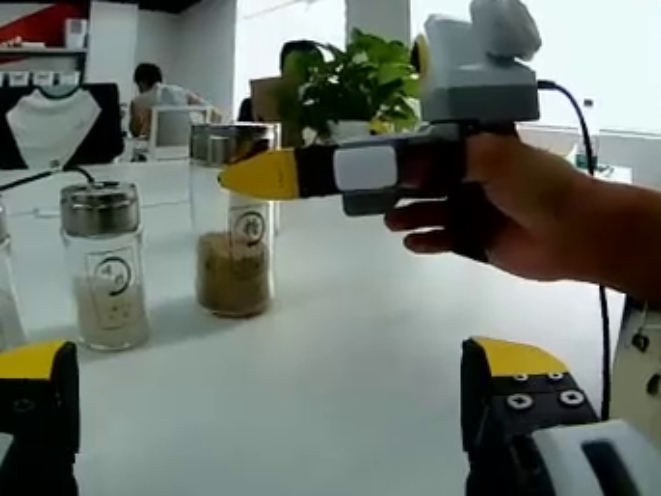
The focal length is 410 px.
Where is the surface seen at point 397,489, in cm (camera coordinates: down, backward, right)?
(9.0, -12.9, 2.7)

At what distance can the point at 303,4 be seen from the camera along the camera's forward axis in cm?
319.2

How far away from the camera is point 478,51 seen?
0.185 m

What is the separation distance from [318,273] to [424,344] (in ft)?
0.433

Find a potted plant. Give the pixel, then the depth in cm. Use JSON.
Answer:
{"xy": [361, 80], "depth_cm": 87.9}

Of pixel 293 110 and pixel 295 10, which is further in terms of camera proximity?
pixel 295 10

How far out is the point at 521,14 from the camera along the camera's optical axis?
174 millimetres

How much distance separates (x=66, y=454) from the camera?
0.210 ft

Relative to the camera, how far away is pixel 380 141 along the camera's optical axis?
0.187m

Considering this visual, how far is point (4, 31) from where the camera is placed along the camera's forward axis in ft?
10.490

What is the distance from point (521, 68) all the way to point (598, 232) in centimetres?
9.5

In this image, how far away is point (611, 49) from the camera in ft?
5.414

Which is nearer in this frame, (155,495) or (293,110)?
(155,495)

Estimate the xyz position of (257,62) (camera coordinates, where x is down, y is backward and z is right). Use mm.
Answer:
(-1883, -3784, -729)

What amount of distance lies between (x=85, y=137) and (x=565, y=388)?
1250mm

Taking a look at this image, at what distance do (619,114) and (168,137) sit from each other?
282.3 cm

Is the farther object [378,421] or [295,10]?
[295,10]

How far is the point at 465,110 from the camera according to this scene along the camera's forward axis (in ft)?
0.626
